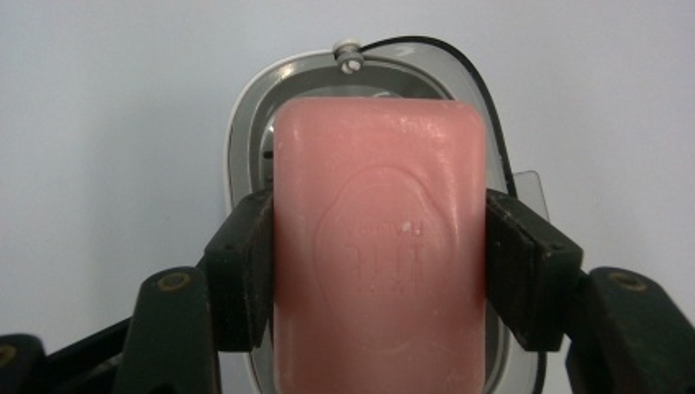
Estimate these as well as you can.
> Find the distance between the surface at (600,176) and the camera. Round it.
18 cm
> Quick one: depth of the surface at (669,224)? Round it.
17 cm
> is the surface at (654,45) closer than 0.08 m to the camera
no
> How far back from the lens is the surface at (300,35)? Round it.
17 cm
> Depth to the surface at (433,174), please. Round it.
8 cm
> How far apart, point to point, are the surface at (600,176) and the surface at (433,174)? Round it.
15 cm
